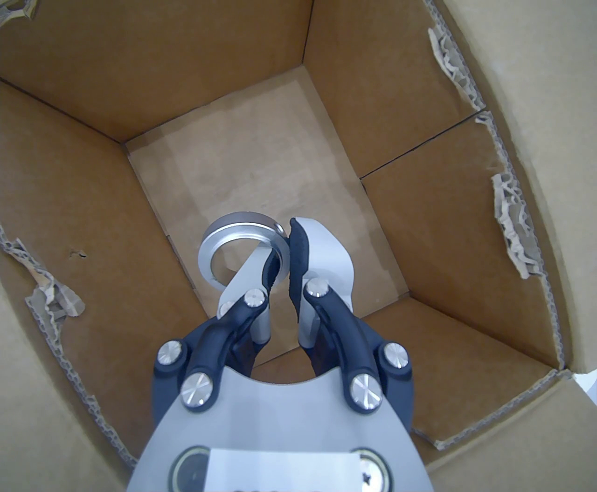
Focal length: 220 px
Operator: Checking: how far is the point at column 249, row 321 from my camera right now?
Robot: About 0.080 m.
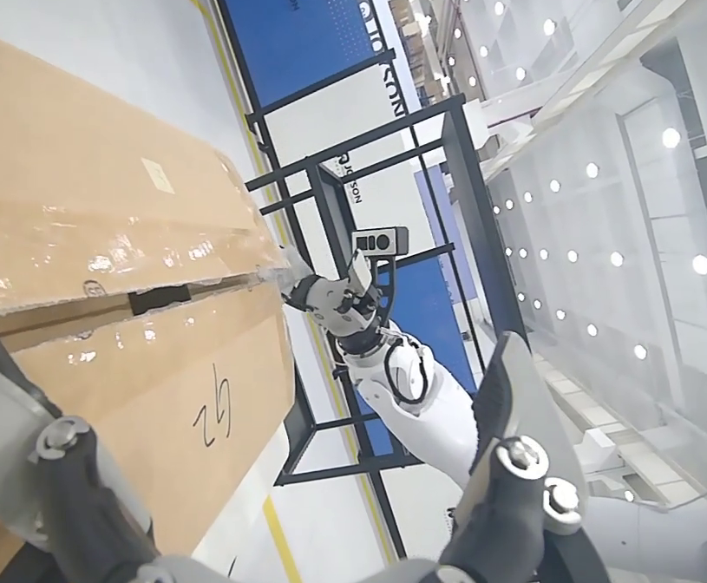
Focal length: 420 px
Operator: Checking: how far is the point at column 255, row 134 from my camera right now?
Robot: About 3.061 m.
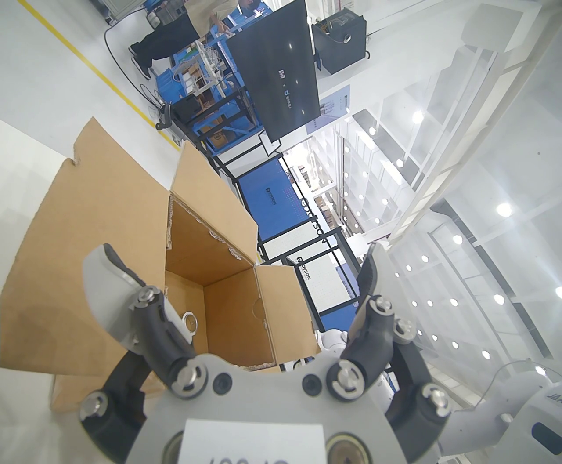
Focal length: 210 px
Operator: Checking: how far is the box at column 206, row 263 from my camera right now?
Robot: About 0.473 m.
